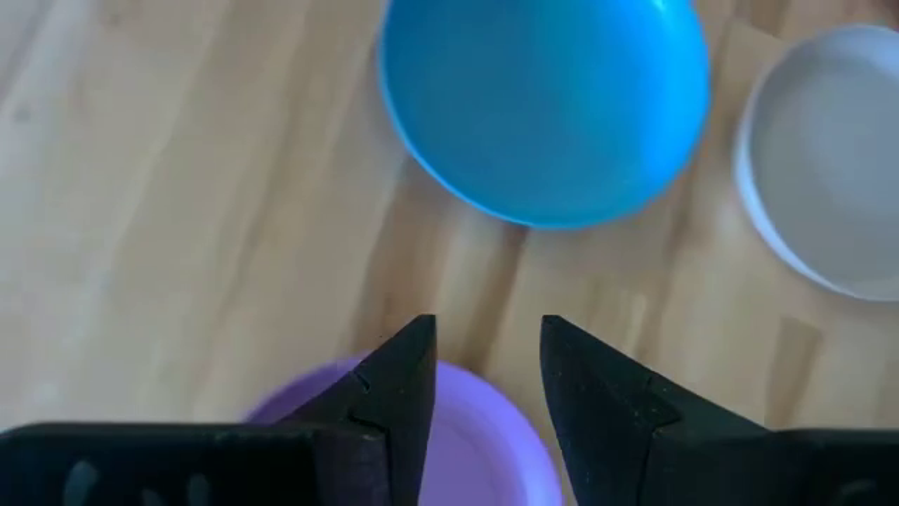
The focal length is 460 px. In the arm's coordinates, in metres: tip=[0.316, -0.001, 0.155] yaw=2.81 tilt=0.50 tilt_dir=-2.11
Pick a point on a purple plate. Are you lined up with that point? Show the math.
Purple plate: at (488, 464)
Where the gripper would land: (439, 328)
Error right in the picture ≈ 0.028 m
Error up in the picture ≈ -0.079 m
Picture right, in the arm's axes = (cos(yaw), sin(yaw)) = (cos(2.81), sin(2.81)) = (-0.946, 0.326)
Picture up, in the arm's axes = (-sin(yaw), cos(yaw)) = (-0.326, -0.946)
Move = error right × picture right + error up × picture up = 0.028 × (-0.946, 0.326) + (-0.079) × (-0.326, -0.946) = (-0.001, 0.084) m
Goal = tip + move = (0.316, -0.001) + (-0.001, 0.084) = (0.315, 0.083) m
Distance to move = √((-0.001)² + 0.084²) = 0.084 m
Lined up (within 0.02 m)? 0.084 ≥ 0.02, so no
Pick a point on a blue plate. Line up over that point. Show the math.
Blue plate: at (548, 92)
Where the gripper would land: (439, 328)
Error right in the picture ≈ 0.068 m
Error up in the picture ≈ 0.149 m
Picture right, in the arm's axes = (cos(yaw), sin(yaw)) = (cos(2.81), sin(2.81)) = (-0.946, 0.326)
Picture up, in the arm's axes = (-sin(yaw), cos(yaw)) = (-0.326, -0.946)
Move = error right × picture right + error up × picture up = 0.068 × (-0.946, 0.326) + 0.149 × (-0.326, -0.946) = (-0.113, -0.119) m
Goal = tip + move = (0.316, -0.001) + (-0.113, -0.119) = (0.203, -0.120) m
Distance to move = √((-0.113)² + (-0.119)²) = 0.164 m
Lined up to begin with (within 0.02 m)? 0.164 ≥ 0.02, so no
